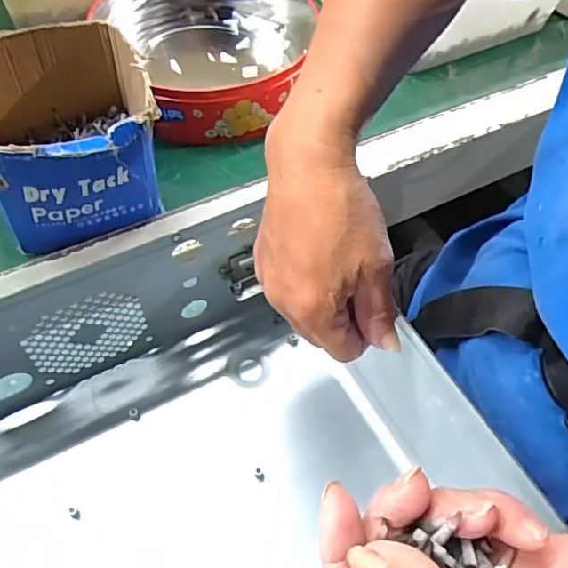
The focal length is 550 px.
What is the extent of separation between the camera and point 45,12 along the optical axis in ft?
2.005

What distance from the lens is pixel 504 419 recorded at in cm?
28.5

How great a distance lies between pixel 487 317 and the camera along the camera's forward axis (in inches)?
11.57

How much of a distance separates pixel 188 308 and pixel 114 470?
11.6 centimetres

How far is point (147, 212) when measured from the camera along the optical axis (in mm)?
470

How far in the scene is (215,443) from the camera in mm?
363

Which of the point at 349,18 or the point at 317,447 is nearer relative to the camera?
the point at 349,18

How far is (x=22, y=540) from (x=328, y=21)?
34.1cm

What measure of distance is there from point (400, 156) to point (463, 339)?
275mm

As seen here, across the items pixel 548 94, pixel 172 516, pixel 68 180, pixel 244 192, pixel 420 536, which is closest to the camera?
pixel 420 536

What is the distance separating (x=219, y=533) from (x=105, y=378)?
132 mm

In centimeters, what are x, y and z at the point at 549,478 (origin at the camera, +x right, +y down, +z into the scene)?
(12.5, 9.2, 26.5)

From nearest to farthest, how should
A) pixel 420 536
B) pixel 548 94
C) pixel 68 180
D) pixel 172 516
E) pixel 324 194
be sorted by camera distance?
pixel 420 536 → pixel 324 194 → pixel 172 516 → pixel 68 180 → pixel 548 94

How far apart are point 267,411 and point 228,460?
0.041 metres

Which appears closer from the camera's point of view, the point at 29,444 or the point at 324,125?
the point at 324,125

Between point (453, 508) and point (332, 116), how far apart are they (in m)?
0.170

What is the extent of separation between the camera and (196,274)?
36.2cm

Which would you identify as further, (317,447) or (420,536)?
(317,447)

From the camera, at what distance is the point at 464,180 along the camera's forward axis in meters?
0.628

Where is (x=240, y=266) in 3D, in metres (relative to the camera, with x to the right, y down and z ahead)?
(-0.030, -0.012, 0.380)

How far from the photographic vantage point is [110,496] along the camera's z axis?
340 millimetres

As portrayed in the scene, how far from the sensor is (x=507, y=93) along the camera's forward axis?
61.3 centimetres

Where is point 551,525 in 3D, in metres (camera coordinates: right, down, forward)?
(0.114, 0.103, 0.240)
